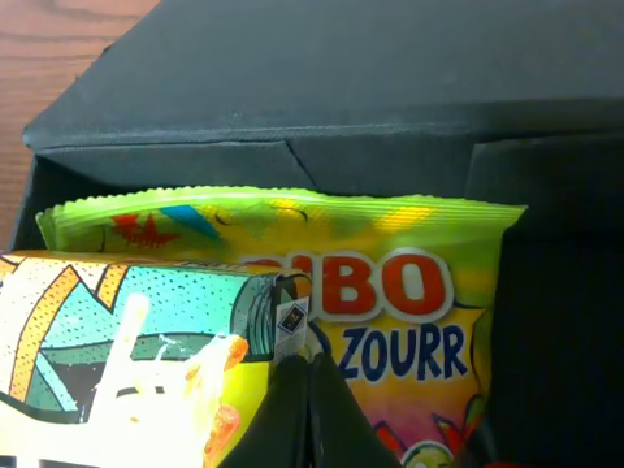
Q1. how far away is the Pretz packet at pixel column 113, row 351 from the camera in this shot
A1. Somewhere near 0.085 metres.

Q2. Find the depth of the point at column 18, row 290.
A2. Estimated at 0.091 metres.

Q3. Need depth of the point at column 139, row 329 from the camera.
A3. It's 0.084 metres away.

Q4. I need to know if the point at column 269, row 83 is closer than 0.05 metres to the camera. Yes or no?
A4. No.

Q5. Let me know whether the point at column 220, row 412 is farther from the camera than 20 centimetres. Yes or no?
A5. No.

